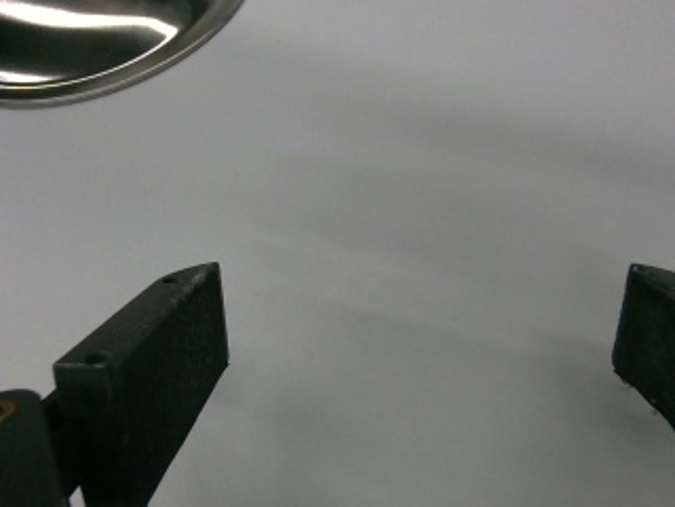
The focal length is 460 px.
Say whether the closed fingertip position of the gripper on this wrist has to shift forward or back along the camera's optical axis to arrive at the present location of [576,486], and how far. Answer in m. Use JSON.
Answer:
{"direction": "back", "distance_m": 0.018}

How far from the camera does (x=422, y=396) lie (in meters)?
0.11

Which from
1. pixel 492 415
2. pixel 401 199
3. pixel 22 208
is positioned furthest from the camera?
pixel 22 208

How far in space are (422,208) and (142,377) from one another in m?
0.09

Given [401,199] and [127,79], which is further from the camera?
[127,79]

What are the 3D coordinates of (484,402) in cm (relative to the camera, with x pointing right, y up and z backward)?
(3.4, -3.5, -10.4)

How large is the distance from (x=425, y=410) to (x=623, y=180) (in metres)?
0.09

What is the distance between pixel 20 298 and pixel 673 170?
192mm

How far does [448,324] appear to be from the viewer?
11.4 centimetres

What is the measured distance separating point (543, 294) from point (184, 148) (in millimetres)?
121

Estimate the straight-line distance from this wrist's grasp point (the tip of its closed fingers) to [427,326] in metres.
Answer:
0.01

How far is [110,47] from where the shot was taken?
18.3 centimetres

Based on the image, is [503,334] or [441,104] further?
[441,104]

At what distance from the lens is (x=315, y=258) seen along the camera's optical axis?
0.13m

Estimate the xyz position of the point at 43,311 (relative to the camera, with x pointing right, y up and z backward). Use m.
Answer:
(-0.082, -0.016, -0.136)

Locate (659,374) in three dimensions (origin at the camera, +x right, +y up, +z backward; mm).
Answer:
(54, -20, -72)

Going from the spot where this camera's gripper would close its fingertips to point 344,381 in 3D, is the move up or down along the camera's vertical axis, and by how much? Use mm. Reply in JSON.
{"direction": "down", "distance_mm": 25}

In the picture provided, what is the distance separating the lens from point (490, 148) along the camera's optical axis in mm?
137

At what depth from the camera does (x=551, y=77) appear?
14.7 cm

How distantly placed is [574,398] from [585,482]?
0.02 metres

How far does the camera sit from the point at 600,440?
96 millimetres

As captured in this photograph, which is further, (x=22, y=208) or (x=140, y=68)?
(x=140, y=68)

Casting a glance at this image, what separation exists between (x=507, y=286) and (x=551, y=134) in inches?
2.15

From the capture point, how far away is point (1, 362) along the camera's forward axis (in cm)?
13.0

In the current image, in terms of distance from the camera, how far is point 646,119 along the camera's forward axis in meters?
0.13

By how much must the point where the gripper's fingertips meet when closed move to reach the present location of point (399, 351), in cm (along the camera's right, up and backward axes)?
(-0.4, -1.8, -0.2)

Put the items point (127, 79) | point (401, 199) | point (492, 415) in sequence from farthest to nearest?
1. point (127, 79)
2. point (401, 199)
3. point (492, 415)
